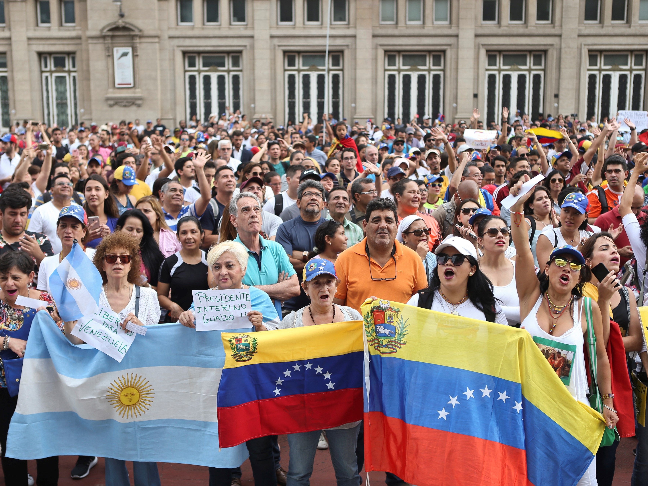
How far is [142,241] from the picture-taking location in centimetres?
640

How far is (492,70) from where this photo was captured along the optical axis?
30.0m

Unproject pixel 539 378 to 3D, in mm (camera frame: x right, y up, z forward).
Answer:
(1373, -863, 4114)

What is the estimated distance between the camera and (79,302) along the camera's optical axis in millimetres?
4678

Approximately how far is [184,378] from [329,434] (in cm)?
118

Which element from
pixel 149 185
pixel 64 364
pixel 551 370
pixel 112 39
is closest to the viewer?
pixel 551 370

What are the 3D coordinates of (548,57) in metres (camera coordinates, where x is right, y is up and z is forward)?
(10.26, 8.48, 29.50)

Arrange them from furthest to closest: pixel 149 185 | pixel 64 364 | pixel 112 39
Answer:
pixel 112 39
pixel 149 185
pixel 64 364

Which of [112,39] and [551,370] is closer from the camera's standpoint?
[551,370]

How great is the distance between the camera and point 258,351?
4.54 metres

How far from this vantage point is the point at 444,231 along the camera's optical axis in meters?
7.50

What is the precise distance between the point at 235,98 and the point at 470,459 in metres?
28.0

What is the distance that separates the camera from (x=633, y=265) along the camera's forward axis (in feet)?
21.4

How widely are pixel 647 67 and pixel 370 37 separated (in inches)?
505

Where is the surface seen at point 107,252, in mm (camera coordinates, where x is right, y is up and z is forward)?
(-1677, -76, 4987)

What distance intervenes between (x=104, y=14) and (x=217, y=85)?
224 inches

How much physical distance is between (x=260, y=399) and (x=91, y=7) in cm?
2815

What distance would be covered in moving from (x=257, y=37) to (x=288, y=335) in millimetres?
26630

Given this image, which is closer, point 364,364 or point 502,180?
point 364,364

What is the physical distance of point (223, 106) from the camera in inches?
1199

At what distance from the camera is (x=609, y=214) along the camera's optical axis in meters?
6.96

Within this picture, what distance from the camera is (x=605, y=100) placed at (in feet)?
98.8

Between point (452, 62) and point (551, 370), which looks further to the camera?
point (452, 62)
